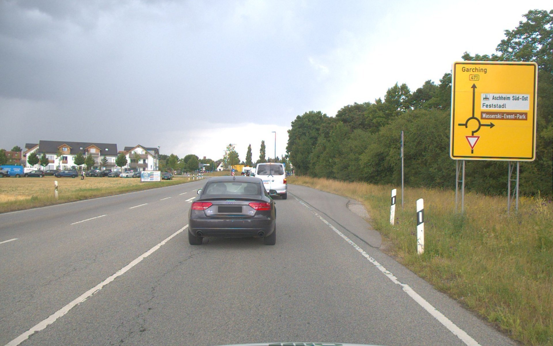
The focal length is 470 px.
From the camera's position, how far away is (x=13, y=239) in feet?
34.5

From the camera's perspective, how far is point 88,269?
7.37 meters

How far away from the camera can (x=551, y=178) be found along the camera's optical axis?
2144 cm

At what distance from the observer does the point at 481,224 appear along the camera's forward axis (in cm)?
1283

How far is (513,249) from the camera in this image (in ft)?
30.7

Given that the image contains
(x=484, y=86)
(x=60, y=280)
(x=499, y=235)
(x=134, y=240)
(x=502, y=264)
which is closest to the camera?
(x=60, y=280)

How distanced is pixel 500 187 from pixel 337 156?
110ft

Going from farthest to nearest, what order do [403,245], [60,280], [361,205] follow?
[361,205], [403,245], [60,280]

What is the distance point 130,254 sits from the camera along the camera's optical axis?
852 cm

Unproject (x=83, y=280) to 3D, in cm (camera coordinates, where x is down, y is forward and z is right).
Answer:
(147, 651, -276)

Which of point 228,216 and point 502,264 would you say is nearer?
point 502,264

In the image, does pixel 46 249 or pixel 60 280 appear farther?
pixel 46 249

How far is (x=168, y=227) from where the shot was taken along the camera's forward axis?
41.2ft

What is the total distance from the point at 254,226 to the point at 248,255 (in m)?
0.55

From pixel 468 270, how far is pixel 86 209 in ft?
52.4

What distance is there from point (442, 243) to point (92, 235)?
7863 mm

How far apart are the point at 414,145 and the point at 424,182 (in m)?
3.11

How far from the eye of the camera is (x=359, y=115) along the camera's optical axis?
3056 inches

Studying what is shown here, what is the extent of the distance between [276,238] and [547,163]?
14189 mm

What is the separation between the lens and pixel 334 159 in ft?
185

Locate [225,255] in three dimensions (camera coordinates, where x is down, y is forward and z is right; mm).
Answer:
(1485, 8483, -1017)

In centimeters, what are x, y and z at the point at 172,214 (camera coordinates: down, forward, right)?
(149, 1632, -380)
